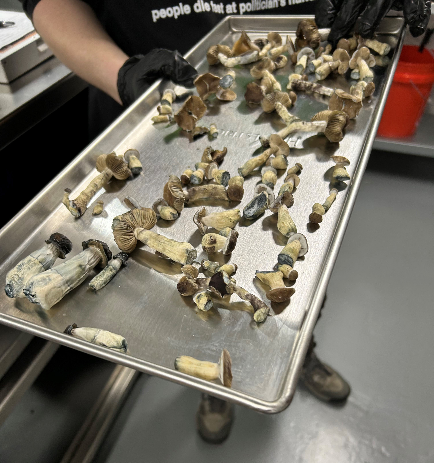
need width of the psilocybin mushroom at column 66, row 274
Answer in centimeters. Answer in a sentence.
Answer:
The psilocybin mushroom at column 66, row 274 is roughly 3.0 cm across.
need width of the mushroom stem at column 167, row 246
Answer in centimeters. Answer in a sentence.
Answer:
The mushroom stem at column 167, row 246 is roughly 1.9 cm across.
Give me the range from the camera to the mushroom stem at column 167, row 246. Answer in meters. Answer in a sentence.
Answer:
Looking through the camera, the mushroom stem at column 167, row 246 is about 0.694 m away.
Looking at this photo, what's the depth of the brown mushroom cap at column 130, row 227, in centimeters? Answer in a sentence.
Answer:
The camera sees the brown mushroom cap at column 130, row 227 at a depth of 70.7 cm.
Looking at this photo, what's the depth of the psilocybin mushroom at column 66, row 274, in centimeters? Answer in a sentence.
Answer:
Looking through the camera, the psilocybin mushroom at column 66, row 274 is about 66.1 cm away.
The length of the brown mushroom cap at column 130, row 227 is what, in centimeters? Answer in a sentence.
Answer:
The overall length of the brown mushroom cap at column 130, row 227 works out to 6.1 cm.
